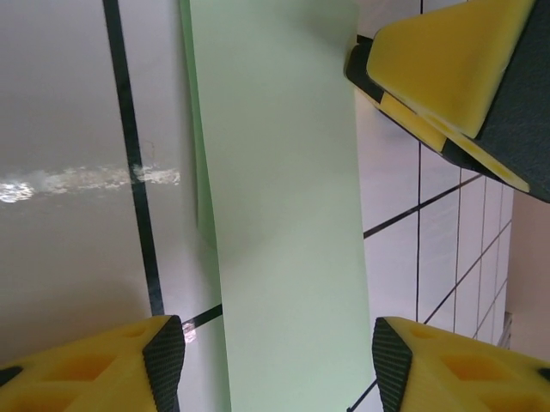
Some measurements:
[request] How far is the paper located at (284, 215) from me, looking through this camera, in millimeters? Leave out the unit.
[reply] 136
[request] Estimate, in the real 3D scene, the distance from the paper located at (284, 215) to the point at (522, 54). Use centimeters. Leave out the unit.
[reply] 8.8
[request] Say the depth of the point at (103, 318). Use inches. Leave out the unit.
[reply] 3.5
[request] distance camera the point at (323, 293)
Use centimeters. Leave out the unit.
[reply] 16.2
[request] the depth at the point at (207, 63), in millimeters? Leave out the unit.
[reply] 104
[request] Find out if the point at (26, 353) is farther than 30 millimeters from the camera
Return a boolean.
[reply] True
